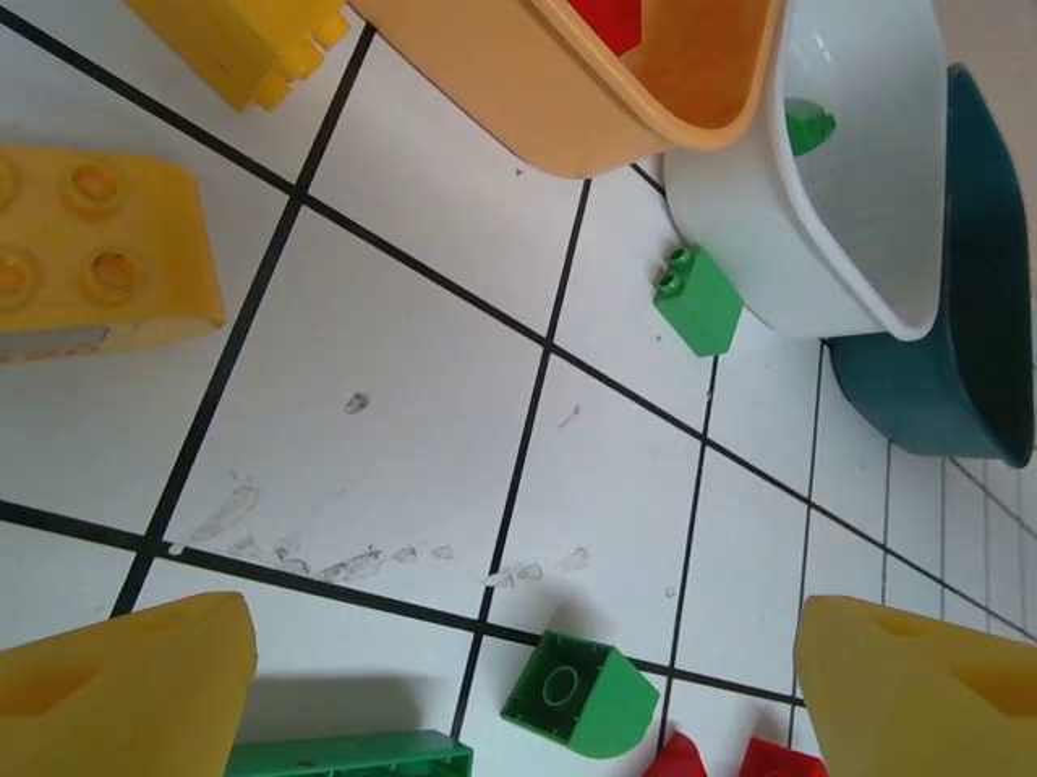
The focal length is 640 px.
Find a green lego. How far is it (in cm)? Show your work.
Location: (577, 695)
Opposite edges: (526, 668), (649, 725)
Apparent size = sqrt((649 - 526)^2 + (725 - 668)^2) = 136 px
True size ≈ 4.2 cm
Depth = focal length * true size / apparent size = 640 * 4.2 / 136 = 19.8 cm
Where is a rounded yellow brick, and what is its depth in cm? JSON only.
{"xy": [329, 33], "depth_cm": 16.3}
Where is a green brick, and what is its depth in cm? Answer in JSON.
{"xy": [412, 753], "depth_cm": 15.9}
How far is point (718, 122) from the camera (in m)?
0.213
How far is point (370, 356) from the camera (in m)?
0.188
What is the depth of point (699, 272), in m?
0.276
